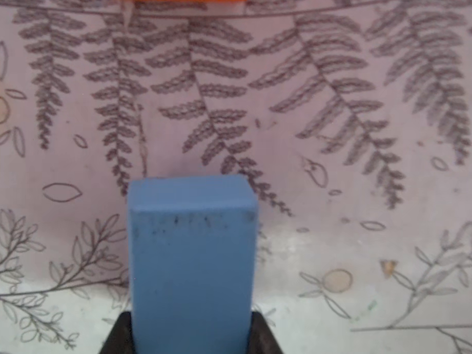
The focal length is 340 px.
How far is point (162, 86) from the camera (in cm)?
8.3
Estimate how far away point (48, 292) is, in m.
0.102
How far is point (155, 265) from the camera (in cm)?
7.5
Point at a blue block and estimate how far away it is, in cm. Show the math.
Position in the image: (190, 217)
Opposite edges: (131, 300), (250, 300)
Size in the image = 250 - 131 = 119 px
Actual size ≈ 2.7 cm
Distance from the camera = focal length * actual size / size in the image = 340 * 2.7 / 119 = 7.7 cm
